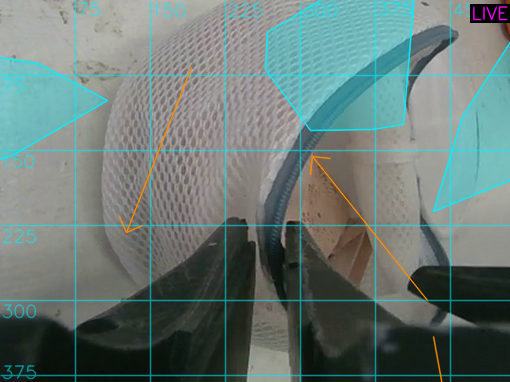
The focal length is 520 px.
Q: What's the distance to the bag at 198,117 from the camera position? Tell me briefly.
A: Depth: 17.1cm.
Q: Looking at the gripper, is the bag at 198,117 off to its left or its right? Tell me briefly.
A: Left, no doubt.
